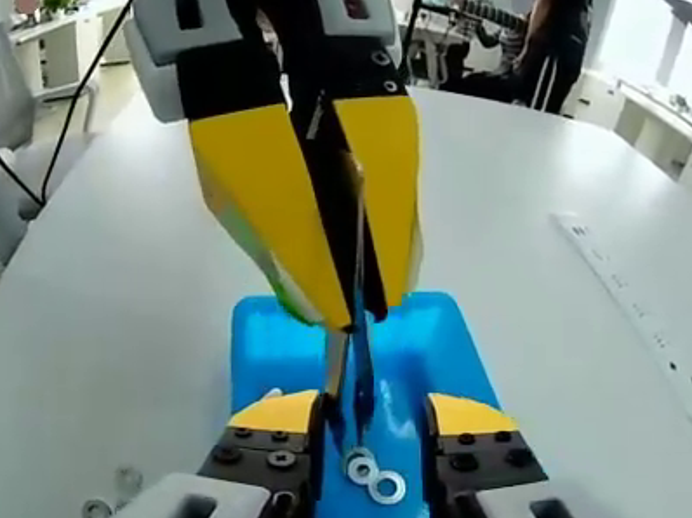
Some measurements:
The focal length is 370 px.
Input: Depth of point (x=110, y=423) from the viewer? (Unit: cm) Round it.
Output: approx. 16 cm
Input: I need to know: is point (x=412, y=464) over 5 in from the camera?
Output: yes
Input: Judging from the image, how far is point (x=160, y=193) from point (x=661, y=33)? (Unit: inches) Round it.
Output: approx. 233 in
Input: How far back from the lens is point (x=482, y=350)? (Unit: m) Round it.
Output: approx. 0.24 m
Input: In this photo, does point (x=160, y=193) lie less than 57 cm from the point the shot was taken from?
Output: yes
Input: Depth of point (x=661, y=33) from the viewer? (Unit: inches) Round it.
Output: approx. 113 in
